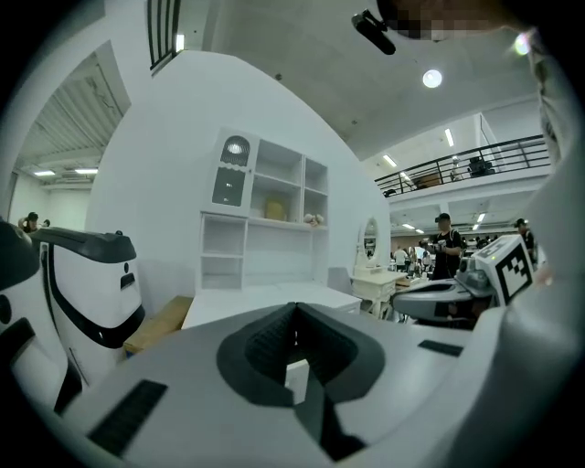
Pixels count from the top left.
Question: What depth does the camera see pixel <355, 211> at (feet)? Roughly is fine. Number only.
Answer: 6

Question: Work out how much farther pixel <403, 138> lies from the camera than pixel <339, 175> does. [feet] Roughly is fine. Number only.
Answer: 4

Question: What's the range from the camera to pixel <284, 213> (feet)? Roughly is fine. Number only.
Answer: 4

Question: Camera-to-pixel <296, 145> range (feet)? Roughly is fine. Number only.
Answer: 4

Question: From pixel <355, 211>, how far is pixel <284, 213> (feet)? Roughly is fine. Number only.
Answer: 3

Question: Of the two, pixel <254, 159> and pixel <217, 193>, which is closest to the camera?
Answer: pixel <217, 193>

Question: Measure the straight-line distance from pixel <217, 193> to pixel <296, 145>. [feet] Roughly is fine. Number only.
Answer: 3

